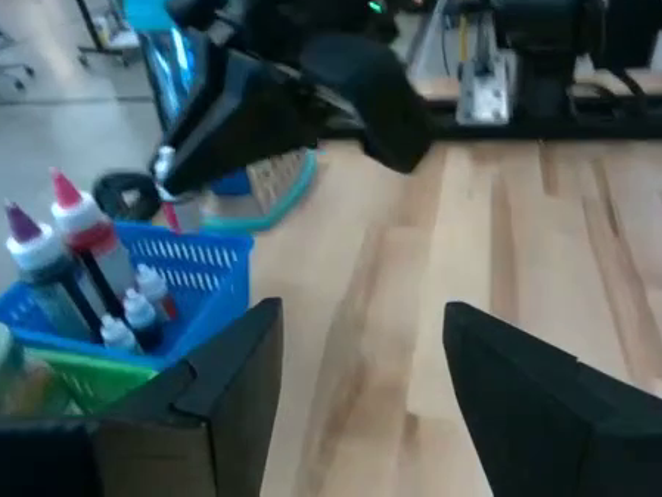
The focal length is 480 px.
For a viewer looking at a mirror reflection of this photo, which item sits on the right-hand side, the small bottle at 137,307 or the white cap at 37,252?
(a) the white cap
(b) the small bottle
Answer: a
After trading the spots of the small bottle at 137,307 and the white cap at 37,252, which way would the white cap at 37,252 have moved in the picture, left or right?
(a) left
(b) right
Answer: b
